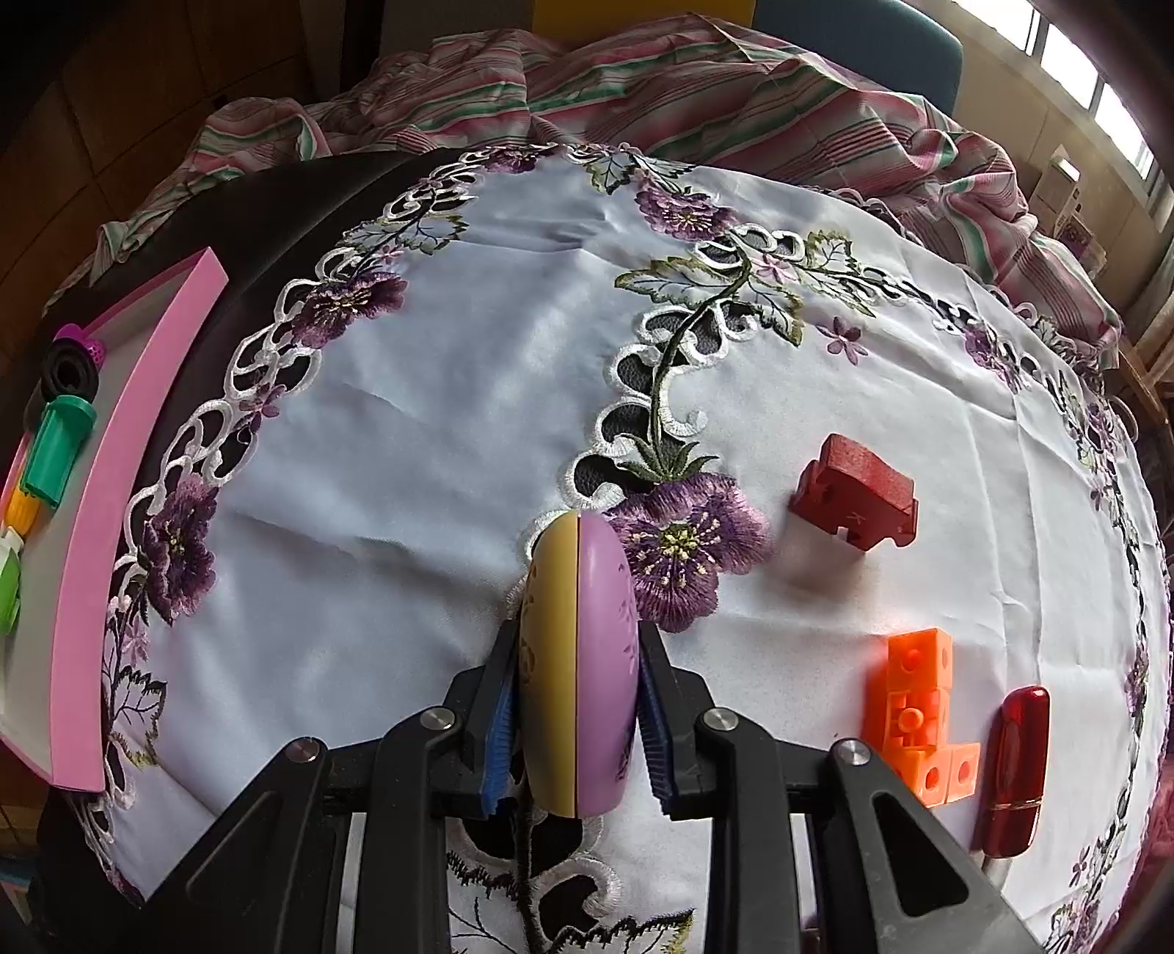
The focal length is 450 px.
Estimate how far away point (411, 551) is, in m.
0.135
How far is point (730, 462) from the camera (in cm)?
15.6
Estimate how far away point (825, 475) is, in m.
0.127
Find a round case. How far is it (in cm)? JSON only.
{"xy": [581, 660], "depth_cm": 8.9}
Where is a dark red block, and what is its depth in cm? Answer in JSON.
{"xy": [855, 503], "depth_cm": 12.7}
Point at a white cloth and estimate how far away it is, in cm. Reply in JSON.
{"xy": [453, 410], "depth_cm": 15.8}
